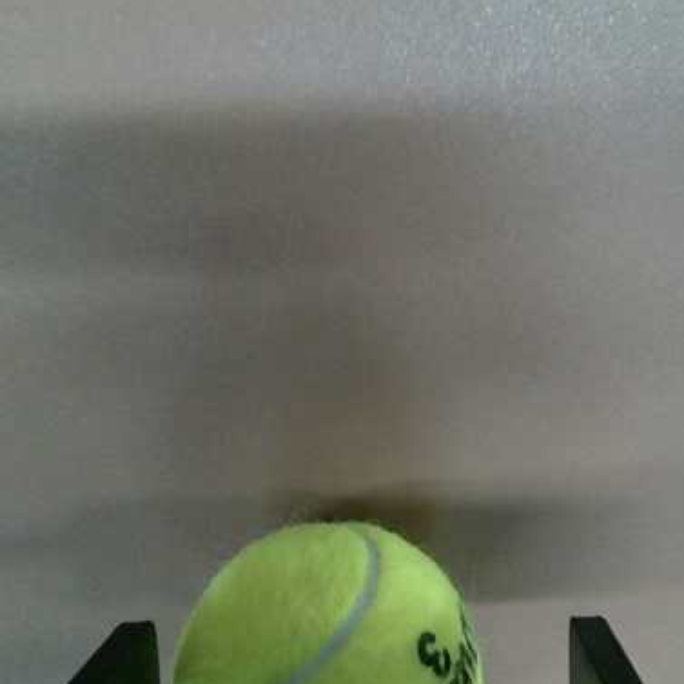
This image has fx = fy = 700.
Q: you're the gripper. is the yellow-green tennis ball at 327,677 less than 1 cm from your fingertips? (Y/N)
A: N.
